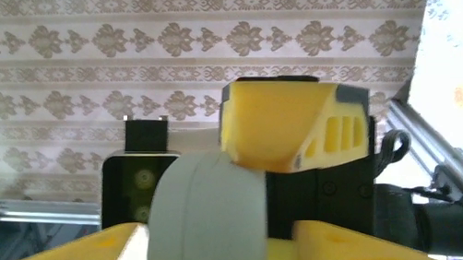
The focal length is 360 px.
**From this vantage point, how far off is the case? Reply in plain English.**
3.2 in from the camera.

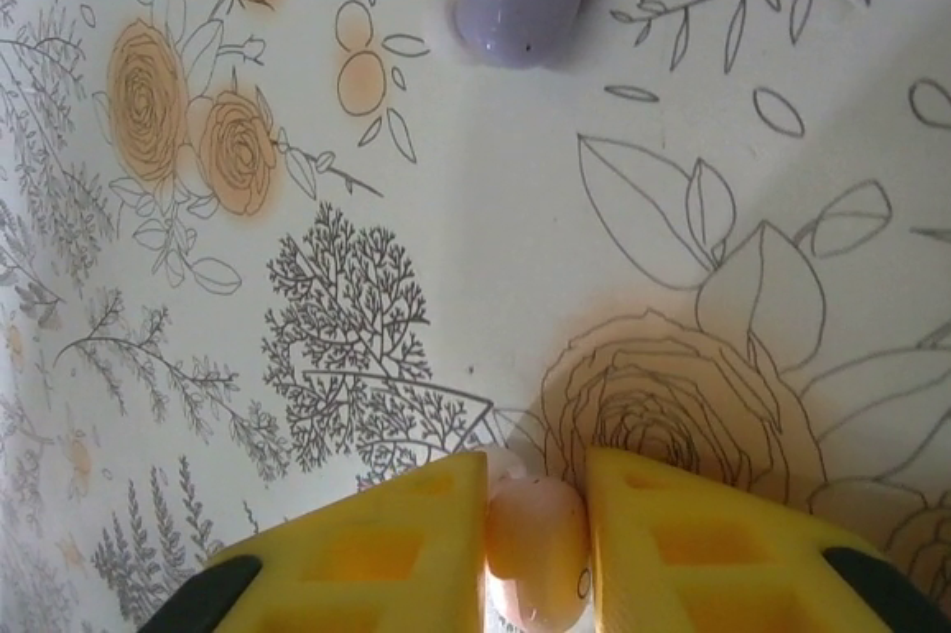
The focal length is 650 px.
**From this vantage point, how far off is the pink earbud @ column 535, row 564? Reply in plain English.**
3.4 in from the camera.

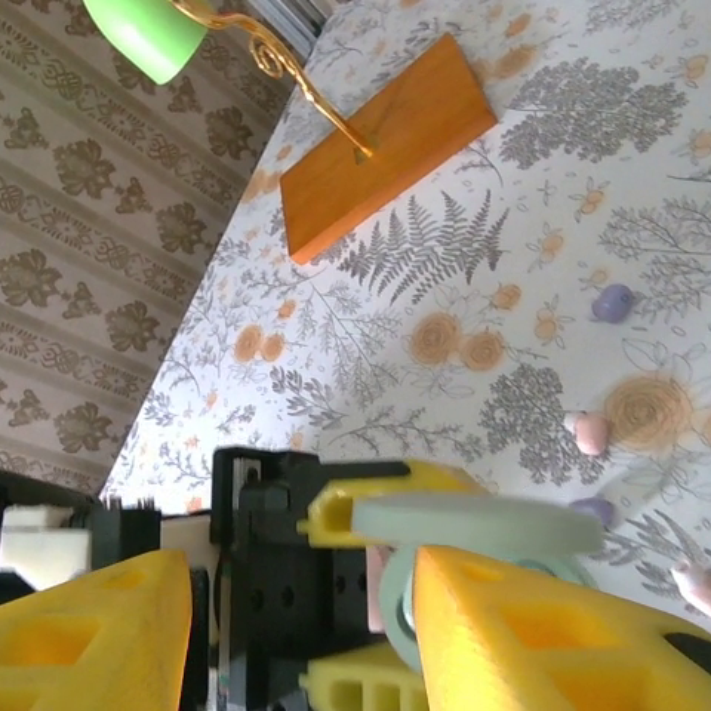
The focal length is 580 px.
**From this vantage point, how far off is the case lid @ column 476, row 526? Reply in plain English.**
4.8 in from the camera.

